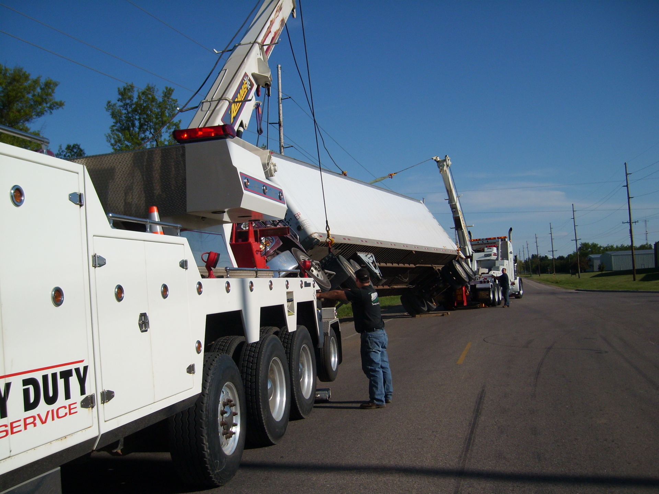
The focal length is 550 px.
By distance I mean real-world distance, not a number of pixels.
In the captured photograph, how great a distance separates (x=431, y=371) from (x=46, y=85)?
38.1ft

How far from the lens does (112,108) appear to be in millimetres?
17688

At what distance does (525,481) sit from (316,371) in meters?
3.42

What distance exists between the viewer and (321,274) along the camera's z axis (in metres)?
10.8

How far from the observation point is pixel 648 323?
49.6ft

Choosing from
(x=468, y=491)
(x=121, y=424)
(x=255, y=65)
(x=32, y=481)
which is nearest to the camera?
(x=32, y=481)

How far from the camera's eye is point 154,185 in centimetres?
561

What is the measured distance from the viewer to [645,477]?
14.5ft

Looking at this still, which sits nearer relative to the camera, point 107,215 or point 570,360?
point 107,215

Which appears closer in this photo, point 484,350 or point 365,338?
point 365,338

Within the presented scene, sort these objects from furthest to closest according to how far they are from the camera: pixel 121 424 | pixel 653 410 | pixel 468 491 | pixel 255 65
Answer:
pixel 255 65 → pixel 653 410 → pixel 468 491 → pixel 121 424

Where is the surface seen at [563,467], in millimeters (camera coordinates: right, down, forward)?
(2000, 1889, 4684)

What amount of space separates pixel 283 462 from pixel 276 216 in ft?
10.00

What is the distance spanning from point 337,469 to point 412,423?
1624 mm

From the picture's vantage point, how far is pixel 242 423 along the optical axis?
486 cm

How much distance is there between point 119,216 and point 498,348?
32.2 feet

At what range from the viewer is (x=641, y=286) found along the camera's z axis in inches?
1555

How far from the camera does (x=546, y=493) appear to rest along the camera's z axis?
164 inches

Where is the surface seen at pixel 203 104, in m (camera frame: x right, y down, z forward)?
(-1.96, -2.22, 8.50)

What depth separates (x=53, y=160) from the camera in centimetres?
292

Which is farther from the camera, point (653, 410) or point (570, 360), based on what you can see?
point (570, 360)

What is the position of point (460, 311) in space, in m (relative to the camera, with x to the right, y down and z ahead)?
(5.73, 2.81, 23.86)

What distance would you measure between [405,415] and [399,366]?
11.6 ft
